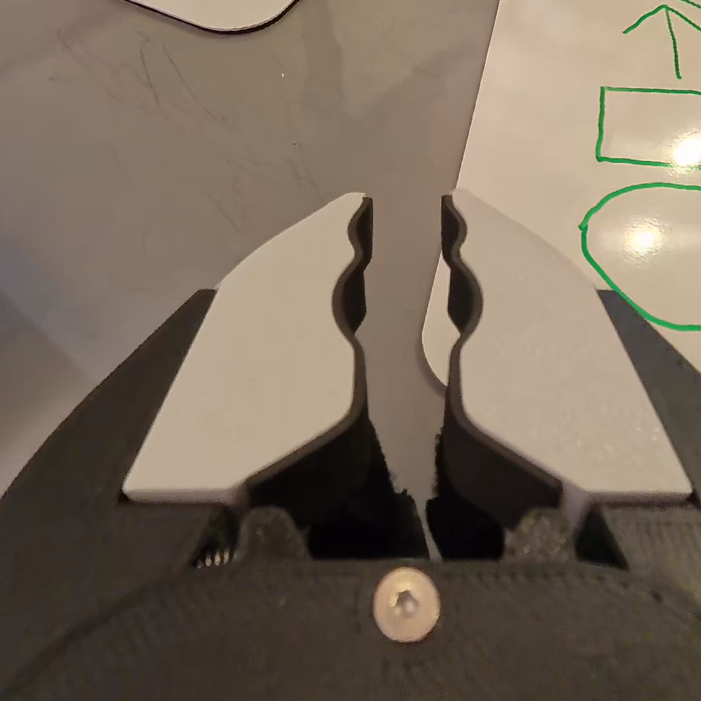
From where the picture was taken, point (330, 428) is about 7.4 cm away.
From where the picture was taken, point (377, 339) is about 18.9 cm away.
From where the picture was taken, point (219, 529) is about 6.8 cm away.
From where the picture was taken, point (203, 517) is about 6.8 cm away.
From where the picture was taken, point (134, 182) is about 22.0 cm away.
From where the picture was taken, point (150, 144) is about 22.7 cm away.
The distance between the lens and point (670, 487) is 6.4 cm.
